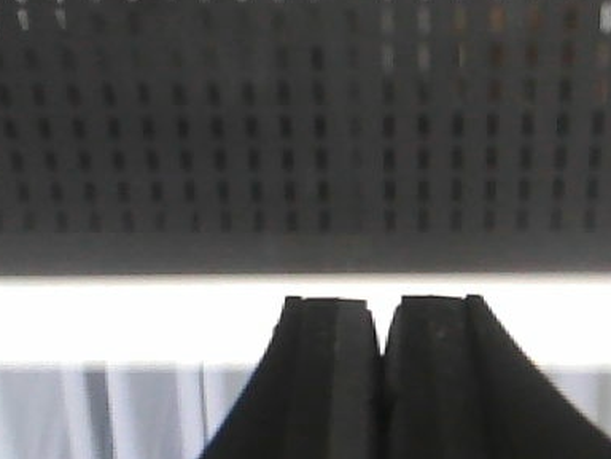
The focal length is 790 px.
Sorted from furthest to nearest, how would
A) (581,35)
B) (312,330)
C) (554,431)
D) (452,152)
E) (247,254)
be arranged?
(247,254) → (452,152) → (581,35) → (312,330) → (554,431)

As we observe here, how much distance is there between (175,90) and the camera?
1.193 ft

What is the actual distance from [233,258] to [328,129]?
84mm

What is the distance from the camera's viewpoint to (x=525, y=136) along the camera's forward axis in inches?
13.97

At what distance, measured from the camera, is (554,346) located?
0.37 m

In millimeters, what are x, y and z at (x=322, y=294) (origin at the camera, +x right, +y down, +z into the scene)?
(8, 31, 384)

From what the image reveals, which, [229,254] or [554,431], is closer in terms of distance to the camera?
[554,431]

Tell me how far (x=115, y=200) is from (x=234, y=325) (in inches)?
3.28

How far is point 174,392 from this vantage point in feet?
4.50

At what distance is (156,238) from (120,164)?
0.04 metres

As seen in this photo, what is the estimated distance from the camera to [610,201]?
0.36m

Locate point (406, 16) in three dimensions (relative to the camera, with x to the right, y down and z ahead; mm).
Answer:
(44, -93, 337)

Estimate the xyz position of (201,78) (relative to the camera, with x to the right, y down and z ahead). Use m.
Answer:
(-0.047, -0.068, 0.360)

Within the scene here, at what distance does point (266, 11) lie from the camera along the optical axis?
34.3cm

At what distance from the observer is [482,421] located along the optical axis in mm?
85

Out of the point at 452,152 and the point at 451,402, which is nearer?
the point at 451,402

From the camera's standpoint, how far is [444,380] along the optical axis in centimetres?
9.2

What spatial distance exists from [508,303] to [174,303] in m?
0.16

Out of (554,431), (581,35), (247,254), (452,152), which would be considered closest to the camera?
(554,431)

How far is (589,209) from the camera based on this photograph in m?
0.37

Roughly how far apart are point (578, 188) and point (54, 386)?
119.2cm

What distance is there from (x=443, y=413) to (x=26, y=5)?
1.056 ft
